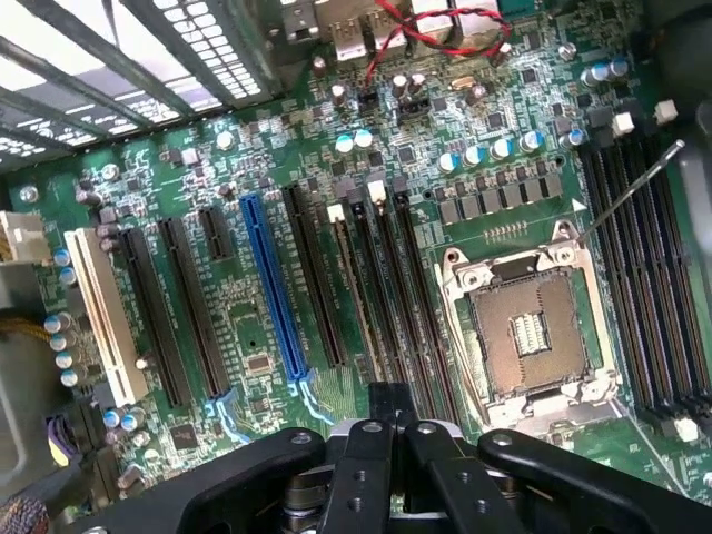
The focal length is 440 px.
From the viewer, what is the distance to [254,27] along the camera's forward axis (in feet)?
0.520

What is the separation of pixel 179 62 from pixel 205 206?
0.076 metres

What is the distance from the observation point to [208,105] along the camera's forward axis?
0.201m

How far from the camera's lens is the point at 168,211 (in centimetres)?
21.5

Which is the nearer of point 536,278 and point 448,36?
point 448,36

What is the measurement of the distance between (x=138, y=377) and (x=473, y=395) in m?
0.166

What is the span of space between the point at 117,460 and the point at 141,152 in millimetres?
157

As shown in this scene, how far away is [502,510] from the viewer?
0.074 metres

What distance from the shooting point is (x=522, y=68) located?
0.690ft

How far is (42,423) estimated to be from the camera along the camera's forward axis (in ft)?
0.643

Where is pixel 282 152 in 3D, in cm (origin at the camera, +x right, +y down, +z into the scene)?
(-3.6, -5.8, 21.4)

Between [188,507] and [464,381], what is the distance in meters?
0.166

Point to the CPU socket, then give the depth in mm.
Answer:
(528,328), 218 mm

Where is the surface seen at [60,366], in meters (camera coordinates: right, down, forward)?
(-0.143, 0.046, 0.210)

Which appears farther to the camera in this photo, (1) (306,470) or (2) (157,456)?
(2) (157,456)

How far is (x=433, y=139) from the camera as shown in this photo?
213 mm

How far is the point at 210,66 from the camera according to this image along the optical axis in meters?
0.159
